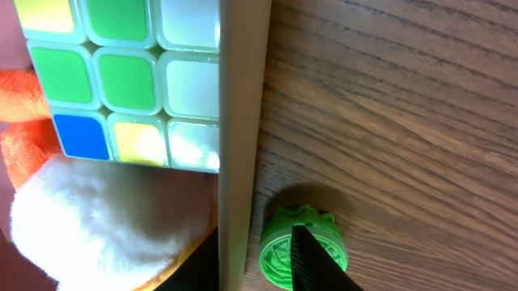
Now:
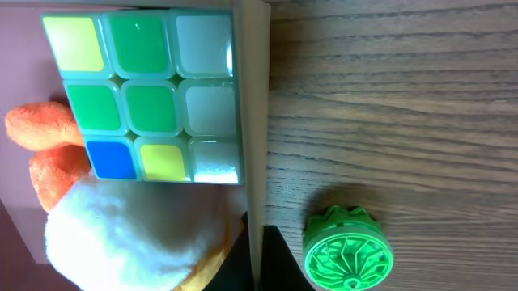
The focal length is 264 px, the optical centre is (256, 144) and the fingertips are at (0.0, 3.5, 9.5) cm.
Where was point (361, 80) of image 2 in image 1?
[387, 90]
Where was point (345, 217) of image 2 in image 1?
[316, 219]
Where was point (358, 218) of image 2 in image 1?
[328, 223]
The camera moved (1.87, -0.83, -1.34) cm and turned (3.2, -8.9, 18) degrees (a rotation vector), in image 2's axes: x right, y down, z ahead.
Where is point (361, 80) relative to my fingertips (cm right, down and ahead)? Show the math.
In image 1: (387, 90)
Lens distortion: small
Corrected for the turn = (387, 90) rotated by (-3.2, 8.9, -18) degrees = (416, 54)
Parallax in x = 416 - 361 = 55 px
Pixels from centre = 416 - 256 = 160 px
Depth = (focal length · move right - pixels from centre · move ahead) / parallax = (264 · 1.87 - 160 · (-1.34)) / 55 = (493.68 - (-214.4)) / 55 = 708.08 / 55 = 12.9 cm
Right of the camera = (x - centre x) · depth / focal length = (361 - 256) · 12.9 / 264 = 5.1 cm
Down from the camera = (y - centre y) · depth / focal length = (80 - 144) · 12.9 / 264 = -3.1 cm
Offset = (right, down, depth) - fingertips = (5.1, -3.1, 12.9) - (0.0, 3.5, 9.5) = (5.1, -6.6, 3.4) cm
If I closed now, would that point be between the fingertips? no
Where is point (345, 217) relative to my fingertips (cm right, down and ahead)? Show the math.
In image 1: (316, 219)
Lens distortion: small
Corrected for the turn = (316, 219) rotated by (-3.2, 8.9, -18) degrees = (386, 209)
Parallax in x = 386 - 345 = 41 px
Pixels from centre = 386 - 256 = 130 px
Depth = (focal length · move right - pixels from centre · move ahead) / parallax = (264 · 1.87 - 130 · (-1.34)) / 41 = (493.68 - (-174.2)) / 41 = 667.88 / 41 = 16.3 cm
Right of the camera = (x - centre x) · depth / focal length = (345 - 256) · 16.3 / 264 = 5.5 cm
Down from the camera = (y - centre y) · depth / focal length = (217 - 144) · 16.3 / 264 = 4.5 cm
Offset = (right, down, depth) - fingertips = (5.5, 4.5, 16.3) - (0.0, 3.5, 9.5) = (5.5, 1.0, 6.8) cm
If I closed now, would that point be between the fingertips? no
